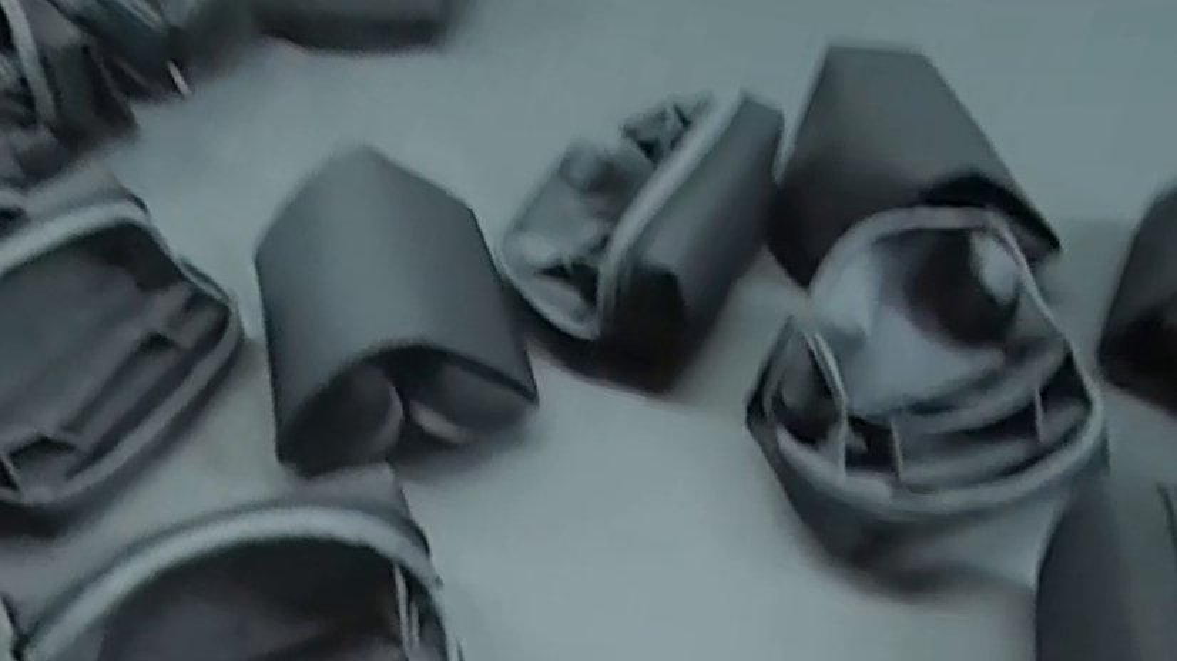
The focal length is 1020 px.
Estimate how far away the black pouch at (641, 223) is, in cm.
61.8
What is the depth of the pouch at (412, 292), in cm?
55.8
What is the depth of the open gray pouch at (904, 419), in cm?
53.2
